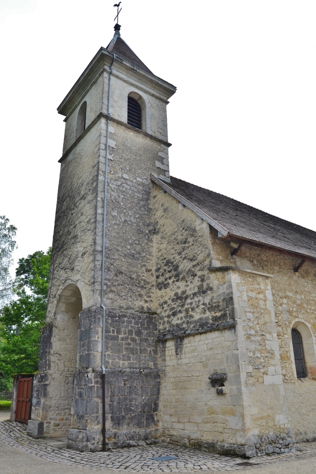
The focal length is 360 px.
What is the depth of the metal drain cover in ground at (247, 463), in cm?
603.9
